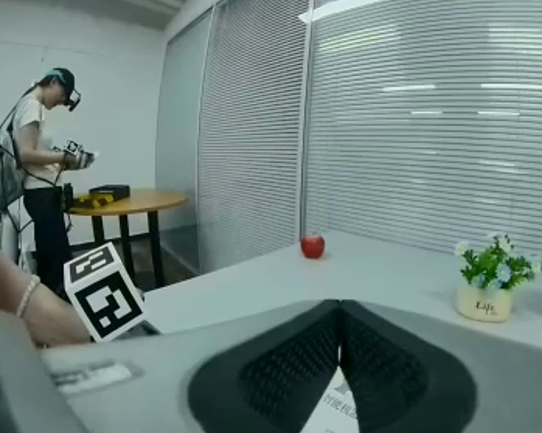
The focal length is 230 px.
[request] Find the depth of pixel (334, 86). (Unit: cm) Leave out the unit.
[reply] 96.9
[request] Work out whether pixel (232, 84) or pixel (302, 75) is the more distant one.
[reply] pixel (232, 84)
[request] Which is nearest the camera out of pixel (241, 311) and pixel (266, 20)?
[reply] pixel (241, 311)
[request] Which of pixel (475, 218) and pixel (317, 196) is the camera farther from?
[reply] pixel (317, 196)
